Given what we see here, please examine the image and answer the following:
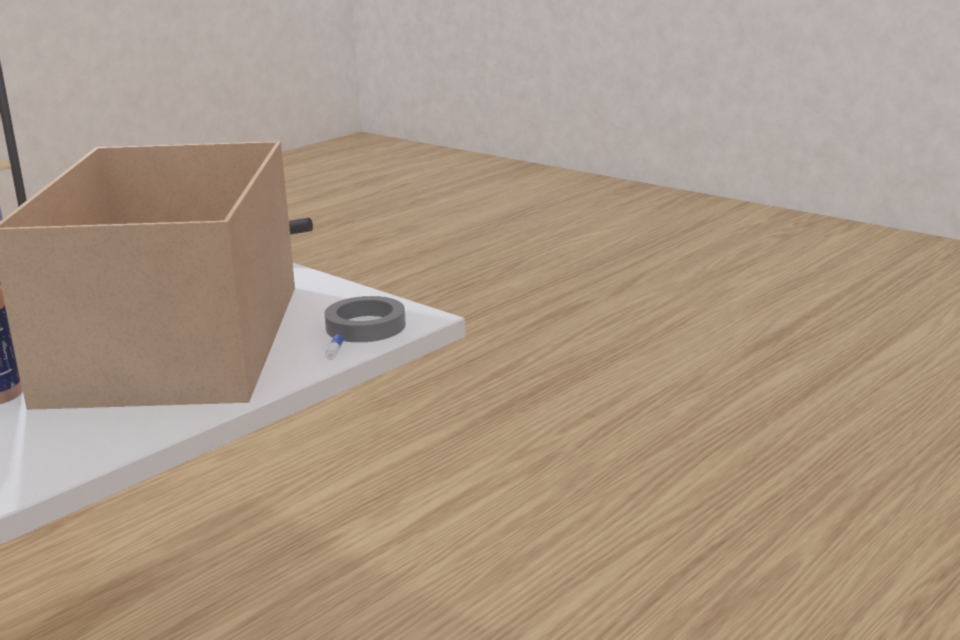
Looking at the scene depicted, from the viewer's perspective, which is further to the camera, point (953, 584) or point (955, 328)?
point (955, 328)

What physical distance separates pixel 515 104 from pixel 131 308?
171.55 inches

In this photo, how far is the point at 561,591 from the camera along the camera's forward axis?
2290 millimetres

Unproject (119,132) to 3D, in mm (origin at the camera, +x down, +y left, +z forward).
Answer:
(-851, 1637, 5133)

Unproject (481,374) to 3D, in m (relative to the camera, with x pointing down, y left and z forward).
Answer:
(0.157, -0.004, 3.263)

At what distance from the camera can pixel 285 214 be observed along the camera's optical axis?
1.60 m

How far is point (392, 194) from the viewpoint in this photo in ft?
16.58

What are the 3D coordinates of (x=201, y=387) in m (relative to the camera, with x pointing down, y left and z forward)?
(0.078, 0.323, 1.309)

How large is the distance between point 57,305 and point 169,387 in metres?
0.15

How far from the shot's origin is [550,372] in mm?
3262

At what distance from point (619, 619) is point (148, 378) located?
4.013 ft

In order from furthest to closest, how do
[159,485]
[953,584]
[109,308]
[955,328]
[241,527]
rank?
[955,328] → [159,485] → [241,527] → [953,584] → [109,308]

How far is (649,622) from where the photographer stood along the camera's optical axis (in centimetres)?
218.9

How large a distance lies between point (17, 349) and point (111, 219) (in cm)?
37.7

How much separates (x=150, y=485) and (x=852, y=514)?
1.64 m

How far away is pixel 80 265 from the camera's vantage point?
1251 mm

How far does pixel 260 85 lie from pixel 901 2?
3.06 metres

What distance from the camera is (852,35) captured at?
14.019ft

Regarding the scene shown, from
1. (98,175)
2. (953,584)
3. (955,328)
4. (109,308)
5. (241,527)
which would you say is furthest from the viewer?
(955,328)

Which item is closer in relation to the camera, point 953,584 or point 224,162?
point 224,162

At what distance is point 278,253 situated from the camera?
1.54 m

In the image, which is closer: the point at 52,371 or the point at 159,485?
the point at 52,371

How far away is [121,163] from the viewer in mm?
1590
